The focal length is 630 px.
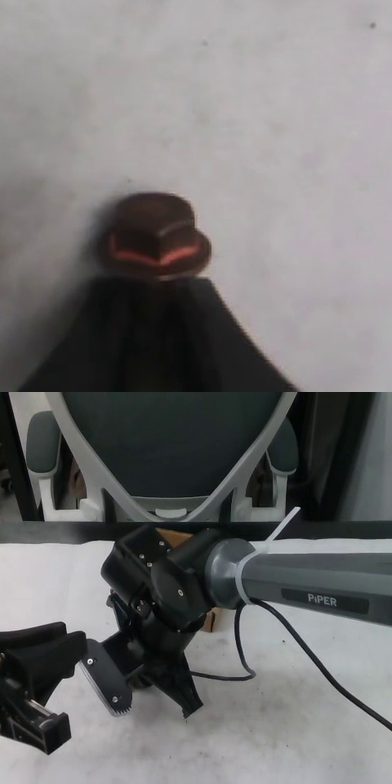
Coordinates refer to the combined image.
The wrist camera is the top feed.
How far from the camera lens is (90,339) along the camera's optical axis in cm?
9.2

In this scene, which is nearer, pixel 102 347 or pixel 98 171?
pixel 102 347

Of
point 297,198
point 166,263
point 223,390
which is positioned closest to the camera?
point 223,390

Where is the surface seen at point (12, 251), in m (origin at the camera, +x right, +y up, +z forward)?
(-0.033, -0.010, 0.113)

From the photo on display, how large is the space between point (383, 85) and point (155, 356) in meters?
0.07

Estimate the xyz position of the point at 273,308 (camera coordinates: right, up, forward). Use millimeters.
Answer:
(17, -25, 144)

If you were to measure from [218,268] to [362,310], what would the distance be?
4.3cm

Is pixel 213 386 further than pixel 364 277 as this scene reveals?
No

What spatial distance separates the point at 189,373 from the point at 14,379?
0.04 m

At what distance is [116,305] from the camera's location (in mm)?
103

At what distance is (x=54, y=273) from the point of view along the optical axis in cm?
11.8

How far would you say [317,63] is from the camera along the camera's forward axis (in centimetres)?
12.9

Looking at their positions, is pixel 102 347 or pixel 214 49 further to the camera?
pixel 214 49

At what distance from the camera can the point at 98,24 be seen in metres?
0.11

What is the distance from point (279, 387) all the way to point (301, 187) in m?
0.06

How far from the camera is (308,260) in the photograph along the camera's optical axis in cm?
14.4

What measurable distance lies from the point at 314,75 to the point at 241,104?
0.69 inches

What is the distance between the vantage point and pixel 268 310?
0.471ft

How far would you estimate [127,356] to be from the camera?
10.7 centimetres

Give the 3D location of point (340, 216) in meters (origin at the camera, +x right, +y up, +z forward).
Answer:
(0.032, -0.004, 0.144)

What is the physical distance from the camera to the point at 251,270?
0.14 m

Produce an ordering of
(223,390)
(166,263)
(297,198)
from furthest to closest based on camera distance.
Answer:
(297,198)
(166,263)
(223,390)
